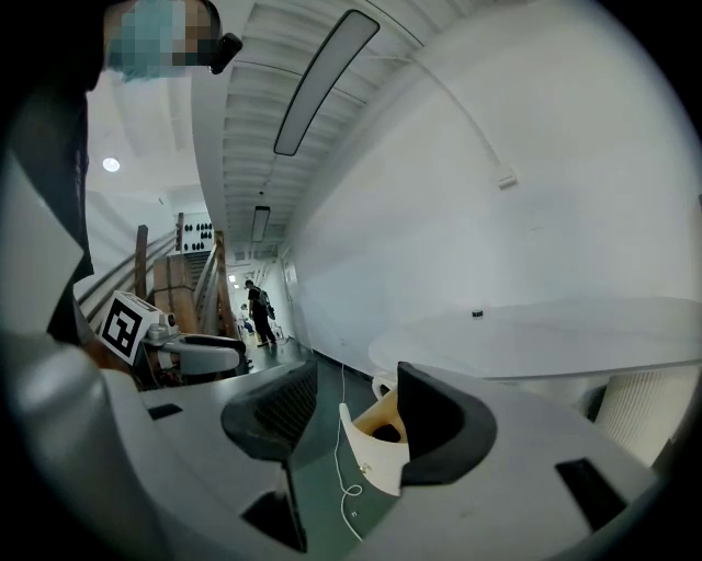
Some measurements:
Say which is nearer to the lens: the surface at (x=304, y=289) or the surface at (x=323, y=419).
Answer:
I'd say the surface at (x=323, y=419).
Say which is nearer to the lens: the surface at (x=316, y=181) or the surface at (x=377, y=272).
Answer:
I'd say the surface at (x=377, y=272).
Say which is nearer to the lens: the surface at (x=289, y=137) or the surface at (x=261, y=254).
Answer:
I'd say the surface at (x=289, y=137).
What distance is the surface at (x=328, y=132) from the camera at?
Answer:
About 1.38 meters.
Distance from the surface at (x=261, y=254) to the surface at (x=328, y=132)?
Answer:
The distance is about 3.50 meters.
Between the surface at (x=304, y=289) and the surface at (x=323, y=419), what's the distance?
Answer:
About 1.92 meters apart.
